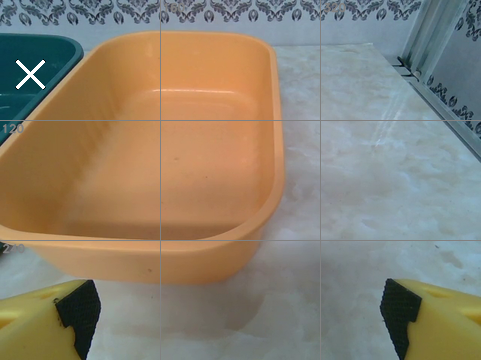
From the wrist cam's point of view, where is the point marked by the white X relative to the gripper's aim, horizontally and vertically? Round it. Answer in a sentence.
Correction is 22 cm left and 4 cm up.

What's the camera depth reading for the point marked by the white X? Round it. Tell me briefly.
30 cm, roughly.

